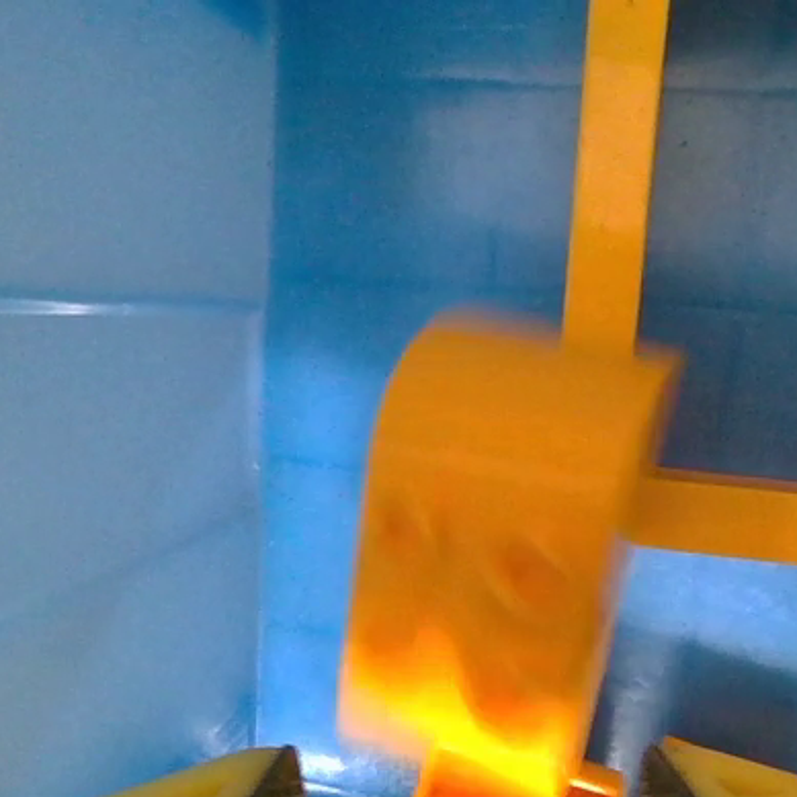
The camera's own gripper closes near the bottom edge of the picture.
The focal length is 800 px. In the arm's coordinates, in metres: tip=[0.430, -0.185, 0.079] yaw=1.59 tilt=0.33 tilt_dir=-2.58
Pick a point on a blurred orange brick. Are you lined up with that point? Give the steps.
Blurred orange brick: pixel (492, 595)
Where the gripper would land: (481, 757)
Offset right in the picture ≈ 0.002 m
Offset up in the picture ≈ 0.021 m
Picture right, in the arm's axes = (cos(yaw), sin(yaw)) = (cos(1.59), sin(1.59)) = (-0.019, 1.000)
Picture up, in the arm's axes = (-sin(yaw), cos(yaw)) = (-1.000, -0.019)
Move = offset right × picture right + offset up × picture up = 0.002 × (-0.019, 1.000) + 0.021 × (-1.000, -0.019) = (-0.021, 0.002) m
Goal = tip + move = (0.430, -0.185) + (-0.021, 0.002) = (0.409, -0.183) m
Length of the move = √((-0.021)² + 0.002²) = 0.021 m
Lined up (within 0.02 m)? 0.021 ≥ 0.02, so no
